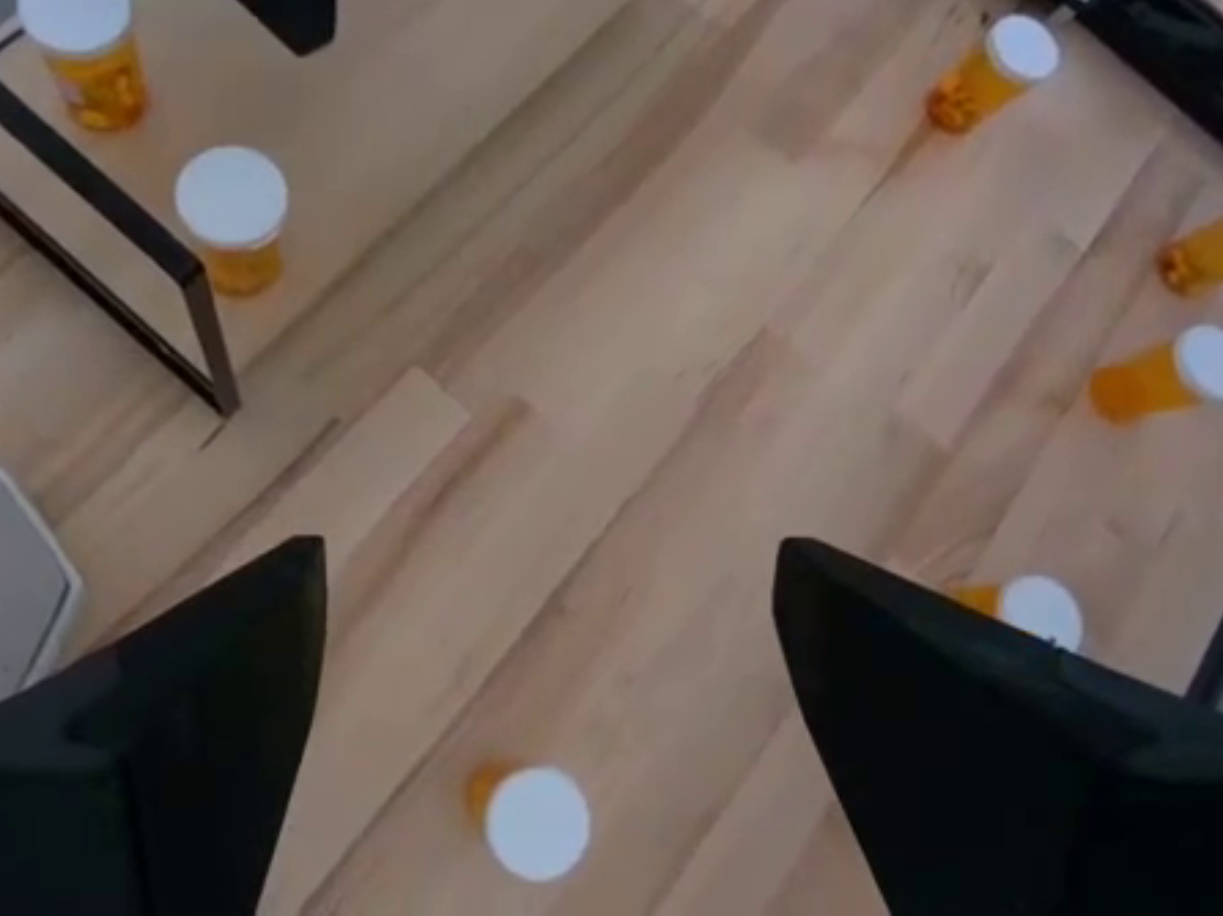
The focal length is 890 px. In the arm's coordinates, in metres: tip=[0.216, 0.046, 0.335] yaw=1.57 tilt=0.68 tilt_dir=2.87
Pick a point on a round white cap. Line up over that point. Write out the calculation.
Round white cap: pixel (536, 818)
Spot straight below the gripper: (356, 679)
Offset right in the picture ≈ 0.073 m
Offset up in the picture ≈ -0.059 m
Picture right, in the arm's axes = (cos(yaw), sin(yaw)) = (cos(1.57), sin(1.57)) = (0.001, 1.000)
Picture up, in the arm's axes = (-sin(yaw), cos(yaw)) = (-1.000, 0.001)
Move = offset right * picture right + offset up * picture up = 0.073 * (0.001, 1.000) + (-0.059) * (-1.000, 0.001) = (0.059, 0.073) m
Target = tip + move = (0.216, 0.046) + (0.059, 0.073) = (0.275, 0.119) m
Length of the move = sqrt(0.059^2 + 0.073^2) = 0.094 m
Lined up before moving (within 0.02 m)? 0.094 >= 0.02, so no
